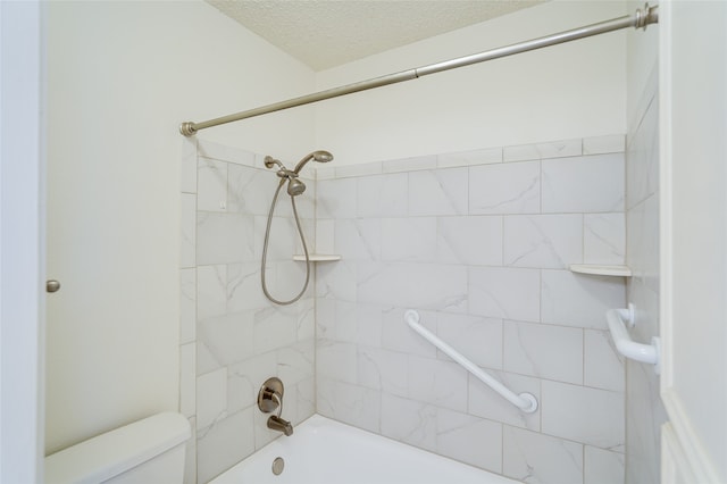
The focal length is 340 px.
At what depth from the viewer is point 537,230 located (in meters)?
1.34

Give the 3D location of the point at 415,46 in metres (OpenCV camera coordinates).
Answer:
(0.26, -0.97, 1.67)

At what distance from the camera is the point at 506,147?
1.41m

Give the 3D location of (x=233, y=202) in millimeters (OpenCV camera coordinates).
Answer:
(-555, -167, 1433)

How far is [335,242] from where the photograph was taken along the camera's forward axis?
1825 mm

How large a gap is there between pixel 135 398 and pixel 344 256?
1.04 m

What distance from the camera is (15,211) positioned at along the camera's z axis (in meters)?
0.45

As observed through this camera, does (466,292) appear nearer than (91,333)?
No

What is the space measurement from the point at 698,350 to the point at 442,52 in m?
1.62

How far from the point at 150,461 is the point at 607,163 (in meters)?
1.78

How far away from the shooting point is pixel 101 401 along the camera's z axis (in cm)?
103

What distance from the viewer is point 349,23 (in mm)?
1508

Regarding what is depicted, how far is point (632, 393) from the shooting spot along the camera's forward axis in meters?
1.05

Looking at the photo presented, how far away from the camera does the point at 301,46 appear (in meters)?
1.67

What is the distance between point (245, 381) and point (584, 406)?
53.5 inches

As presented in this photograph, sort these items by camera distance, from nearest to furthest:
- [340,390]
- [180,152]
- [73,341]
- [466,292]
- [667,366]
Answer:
[667,366]
[73,341]
[180,152]
[466,292]
[340,390]

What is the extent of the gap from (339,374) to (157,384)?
0.89 metres

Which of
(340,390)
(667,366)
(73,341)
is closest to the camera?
(667,366)

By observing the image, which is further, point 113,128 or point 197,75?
point 197,75

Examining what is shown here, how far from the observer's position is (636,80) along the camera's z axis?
1001 millimetres

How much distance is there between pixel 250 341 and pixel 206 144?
855 mm

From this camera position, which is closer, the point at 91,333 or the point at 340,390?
the point at 91,333

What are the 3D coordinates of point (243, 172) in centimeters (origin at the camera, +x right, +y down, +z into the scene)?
(-53, -31, 148)
